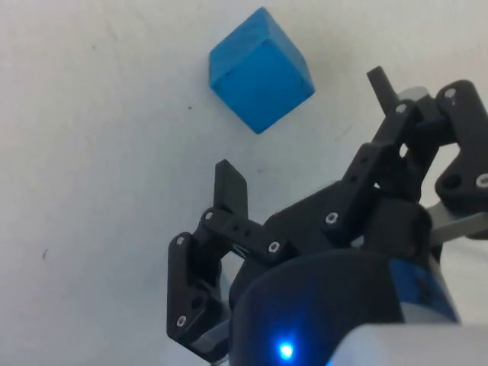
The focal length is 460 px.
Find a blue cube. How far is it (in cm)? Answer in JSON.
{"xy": [260, 75], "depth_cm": 28.6}
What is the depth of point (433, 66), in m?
0.343
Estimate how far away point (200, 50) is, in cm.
32.5
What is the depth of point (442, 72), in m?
0.346
